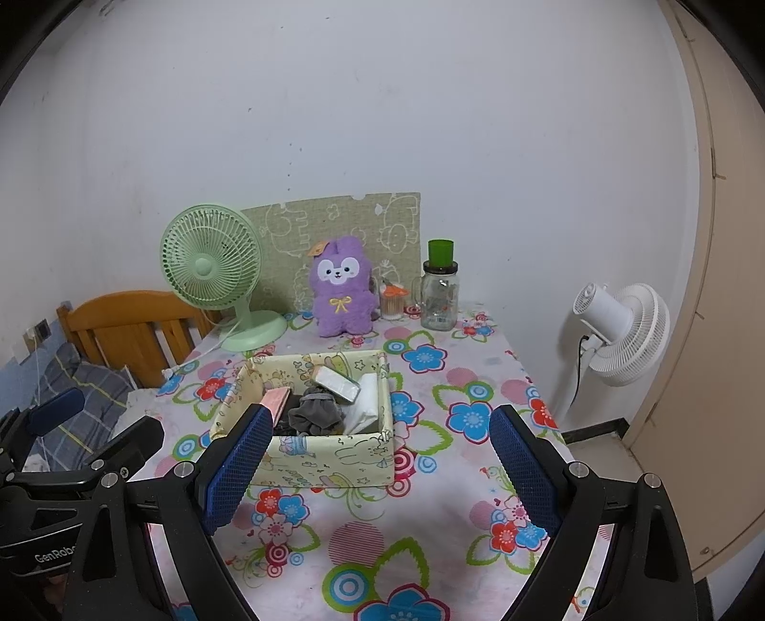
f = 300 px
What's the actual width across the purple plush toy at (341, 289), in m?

0.122

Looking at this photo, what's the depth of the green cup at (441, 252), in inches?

22.0

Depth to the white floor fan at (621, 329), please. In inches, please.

21.7

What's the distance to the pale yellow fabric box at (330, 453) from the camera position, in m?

0.266

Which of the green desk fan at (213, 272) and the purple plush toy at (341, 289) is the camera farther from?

purple plush toy

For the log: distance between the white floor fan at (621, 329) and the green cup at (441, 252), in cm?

50.7

